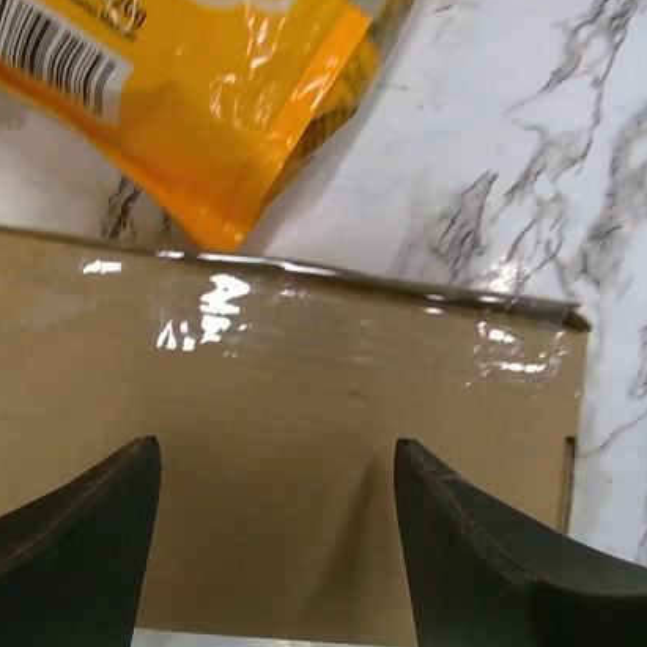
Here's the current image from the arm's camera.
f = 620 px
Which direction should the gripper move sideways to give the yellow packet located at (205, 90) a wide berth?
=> right
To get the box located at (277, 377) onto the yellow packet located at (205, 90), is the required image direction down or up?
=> up
